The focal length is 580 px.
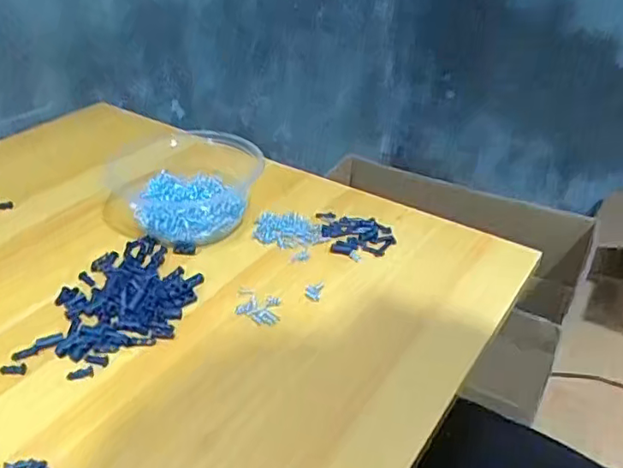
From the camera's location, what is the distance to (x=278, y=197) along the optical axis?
2.110ft

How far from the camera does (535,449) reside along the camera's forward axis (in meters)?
0.433

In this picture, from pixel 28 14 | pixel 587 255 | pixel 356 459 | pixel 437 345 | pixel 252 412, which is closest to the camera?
pixel 356 459

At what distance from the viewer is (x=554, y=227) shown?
95.1cm

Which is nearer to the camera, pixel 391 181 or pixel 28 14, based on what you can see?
pixel 28 14

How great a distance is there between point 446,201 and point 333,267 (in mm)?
622

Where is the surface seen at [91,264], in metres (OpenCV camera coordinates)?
(-0.186, 0.026, 0.489)

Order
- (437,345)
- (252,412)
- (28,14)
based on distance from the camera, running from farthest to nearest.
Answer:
(28,14), (437,345), (252,412)

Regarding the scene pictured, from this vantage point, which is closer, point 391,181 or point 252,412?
point 252,412

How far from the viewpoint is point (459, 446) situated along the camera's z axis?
445mm

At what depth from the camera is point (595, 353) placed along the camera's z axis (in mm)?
1121

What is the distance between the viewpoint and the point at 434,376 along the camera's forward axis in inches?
15.54

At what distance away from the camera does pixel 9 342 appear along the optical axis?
0.414 m

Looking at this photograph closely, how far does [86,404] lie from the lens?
14.73 inches

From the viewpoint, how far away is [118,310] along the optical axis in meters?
0.434

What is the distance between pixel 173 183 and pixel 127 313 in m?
0.162

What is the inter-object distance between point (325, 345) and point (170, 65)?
620mm

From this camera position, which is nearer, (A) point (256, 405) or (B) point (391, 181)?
(A) point (256, 405)

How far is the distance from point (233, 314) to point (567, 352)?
0.911 meters

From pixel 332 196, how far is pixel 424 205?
1.748 ft

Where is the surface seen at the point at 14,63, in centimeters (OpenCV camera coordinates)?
(-37.3, -21.3, 72.7)

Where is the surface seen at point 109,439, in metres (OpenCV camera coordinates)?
(-0.125, 0.126, 0.357)

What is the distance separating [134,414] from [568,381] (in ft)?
2.719
